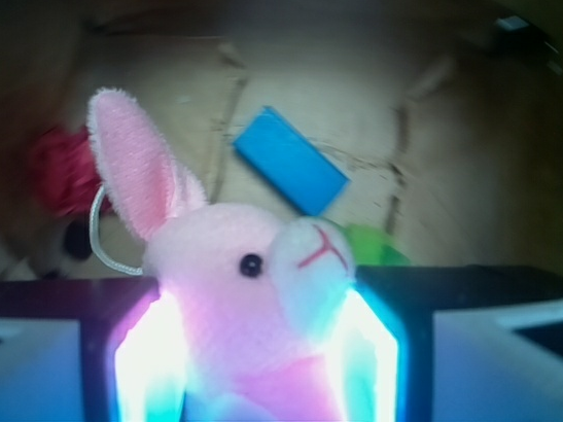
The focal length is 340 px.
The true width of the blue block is 0.030 m.
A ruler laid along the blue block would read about 0.061 m.
